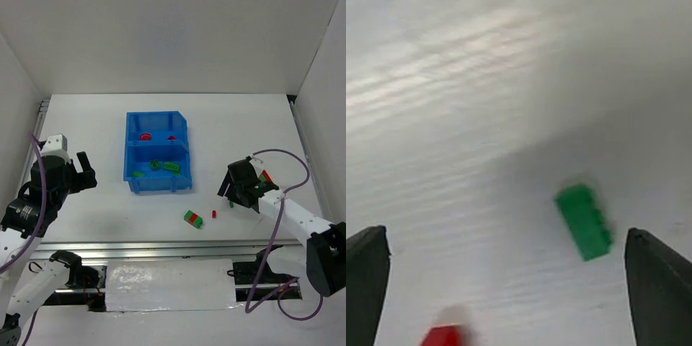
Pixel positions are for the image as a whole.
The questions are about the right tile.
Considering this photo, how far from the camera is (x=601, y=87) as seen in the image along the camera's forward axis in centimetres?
18.0

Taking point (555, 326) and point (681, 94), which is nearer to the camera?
point (681, 94)

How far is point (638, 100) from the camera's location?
0.585 ft

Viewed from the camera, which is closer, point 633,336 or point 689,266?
point 689,266

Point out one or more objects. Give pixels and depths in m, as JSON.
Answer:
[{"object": "tiny loose green brick", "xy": [584, 223], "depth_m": 0.187}]

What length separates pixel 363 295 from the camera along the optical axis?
128mm

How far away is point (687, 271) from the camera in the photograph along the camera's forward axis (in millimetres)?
110

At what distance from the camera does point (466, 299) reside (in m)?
0.212

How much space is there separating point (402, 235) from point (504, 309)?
0.047m

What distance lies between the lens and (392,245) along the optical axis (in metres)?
0.214

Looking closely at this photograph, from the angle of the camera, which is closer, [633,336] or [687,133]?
[687,133]

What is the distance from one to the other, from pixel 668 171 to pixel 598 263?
4.1 cm

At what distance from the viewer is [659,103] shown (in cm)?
17.7

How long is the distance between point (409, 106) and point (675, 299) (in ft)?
0.421

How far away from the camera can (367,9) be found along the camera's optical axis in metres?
0.192

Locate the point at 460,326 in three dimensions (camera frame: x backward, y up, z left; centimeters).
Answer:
(-21.6, -5.9, 2.2)

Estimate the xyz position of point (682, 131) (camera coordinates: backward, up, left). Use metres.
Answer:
(-0.178, 0.013, -0.052)

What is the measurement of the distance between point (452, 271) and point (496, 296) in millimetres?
19
